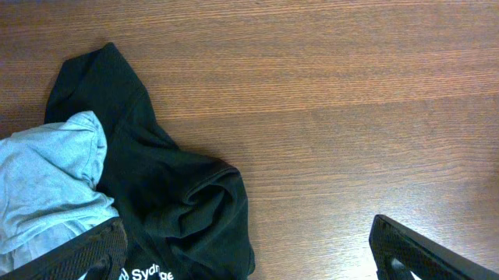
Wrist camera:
Q1. Can you tell me the distance from the gripper's fingers to the light blue garment located at (54, 207), in centimetres? Roughly is fine. Return JSON.
A1. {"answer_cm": 23}

